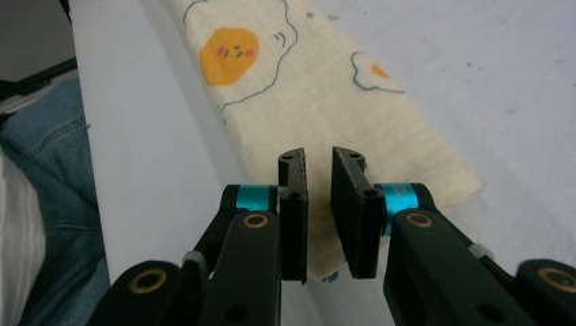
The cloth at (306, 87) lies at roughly 150 mm from the camera.
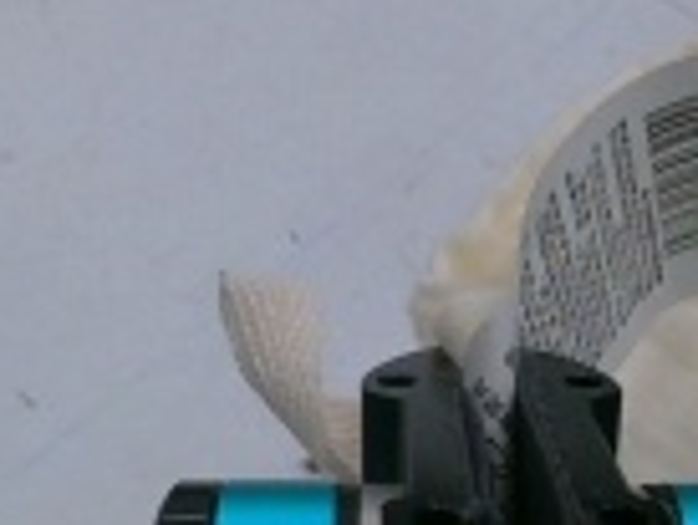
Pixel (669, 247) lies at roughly 159 mm from the camera.
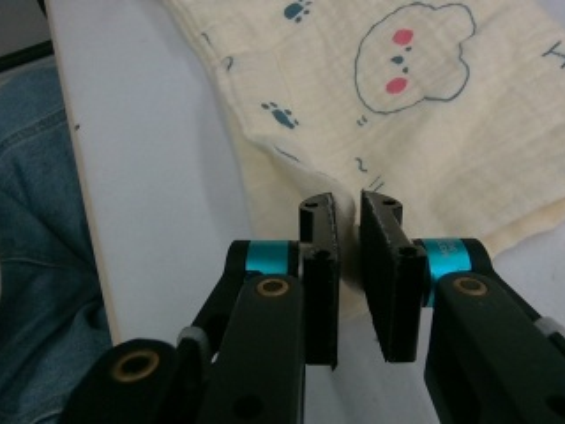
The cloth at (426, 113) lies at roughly 150 mm from the camera.
